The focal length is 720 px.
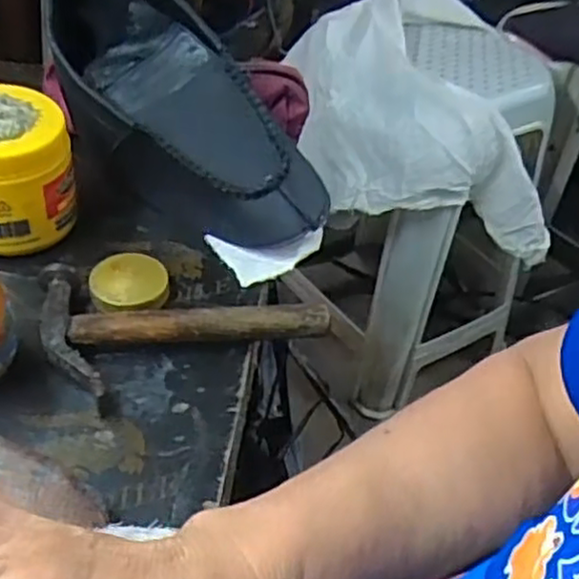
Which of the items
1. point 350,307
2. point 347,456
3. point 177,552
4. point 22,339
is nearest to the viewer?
point 177,552

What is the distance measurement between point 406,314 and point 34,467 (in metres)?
0.921

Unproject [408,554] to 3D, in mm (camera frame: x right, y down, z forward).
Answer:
(50, 112, 302)

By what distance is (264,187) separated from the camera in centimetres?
51.1

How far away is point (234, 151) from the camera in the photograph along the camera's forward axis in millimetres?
523

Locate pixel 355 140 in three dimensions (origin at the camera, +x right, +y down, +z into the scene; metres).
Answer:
(0.092, -0.213, 1.063)

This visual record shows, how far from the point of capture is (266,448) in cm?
81.3

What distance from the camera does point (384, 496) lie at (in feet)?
0.994

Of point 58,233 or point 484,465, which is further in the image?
point 58,233

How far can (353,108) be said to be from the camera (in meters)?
1.064

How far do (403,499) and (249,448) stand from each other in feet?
1.697

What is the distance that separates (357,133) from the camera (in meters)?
1.061

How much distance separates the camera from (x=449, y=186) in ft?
3.517

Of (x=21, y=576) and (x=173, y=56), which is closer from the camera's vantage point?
(x=21, y=576)

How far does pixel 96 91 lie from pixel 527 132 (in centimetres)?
75.1

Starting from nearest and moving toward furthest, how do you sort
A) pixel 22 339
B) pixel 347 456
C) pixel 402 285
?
pixel 347 456
pixel 22 339
pixel 402 285

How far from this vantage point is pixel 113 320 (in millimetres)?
446

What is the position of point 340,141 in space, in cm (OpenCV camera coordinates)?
(7.1, -21.5, 107.6)

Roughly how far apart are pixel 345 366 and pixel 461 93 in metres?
0.558

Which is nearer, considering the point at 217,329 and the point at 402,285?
the point at 217,329

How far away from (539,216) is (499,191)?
0.260 ft

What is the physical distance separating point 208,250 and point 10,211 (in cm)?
14.7

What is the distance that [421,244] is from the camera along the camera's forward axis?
1.145 m
